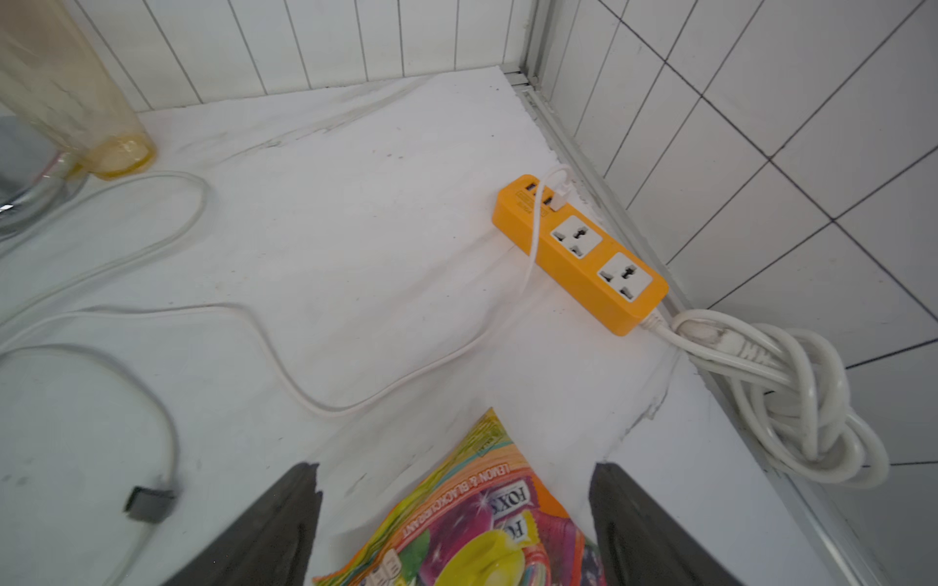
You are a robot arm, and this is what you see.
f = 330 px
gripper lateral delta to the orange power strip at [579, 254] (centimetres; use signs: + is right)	10
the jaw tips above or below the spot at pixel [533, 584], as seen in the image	above
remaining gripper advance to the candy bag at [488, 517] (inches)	2
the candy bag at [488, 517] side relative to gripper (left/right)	right
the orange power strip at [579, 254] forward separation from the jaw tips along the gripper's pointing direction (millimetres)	195
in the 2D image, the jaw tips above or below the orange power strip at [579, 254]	below
